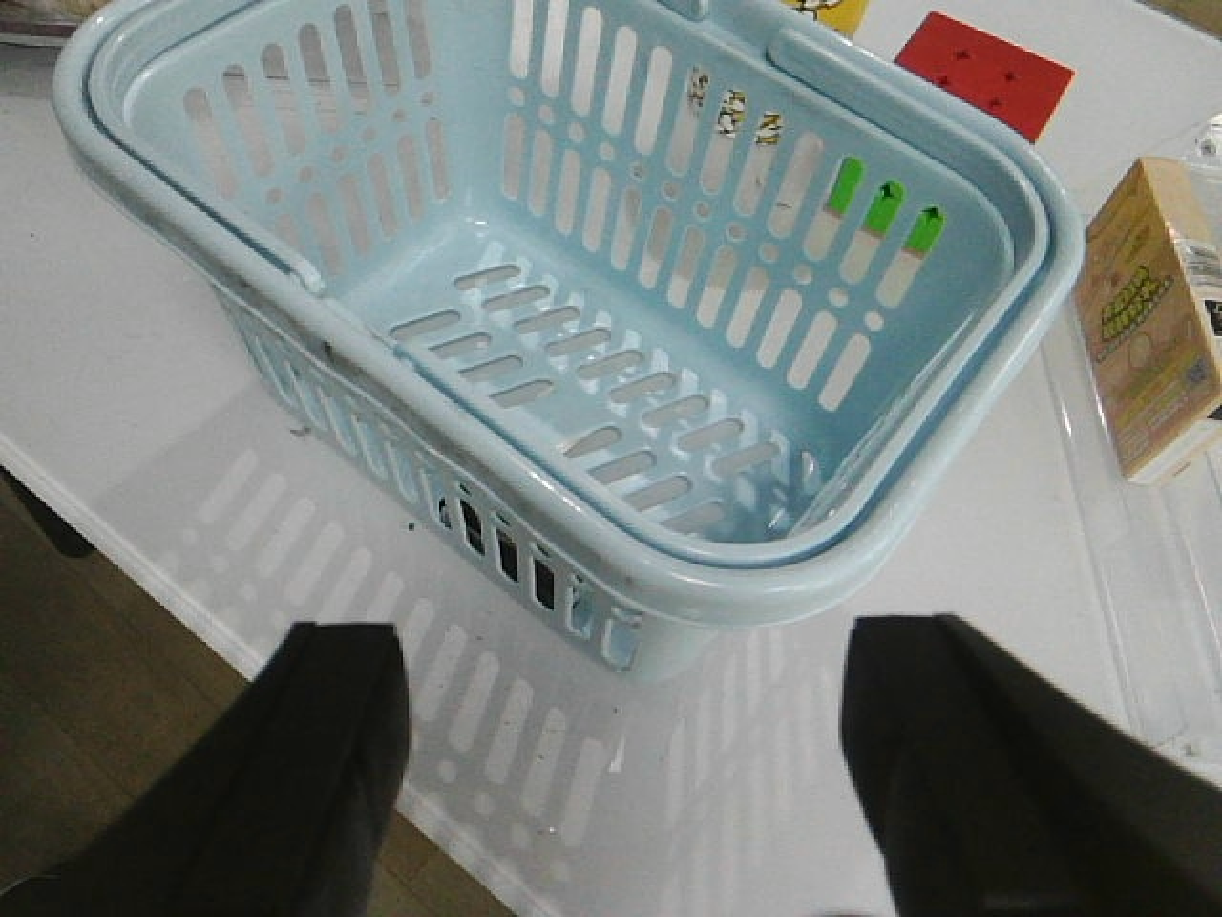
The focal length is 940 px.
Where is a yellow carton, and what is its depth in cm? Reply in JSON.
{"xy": [1146, 316], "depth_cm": 48.4}
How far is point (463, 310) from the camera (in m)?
0.502
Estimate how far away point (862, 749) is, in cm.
10.5
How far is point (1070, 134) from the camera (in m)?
0.645
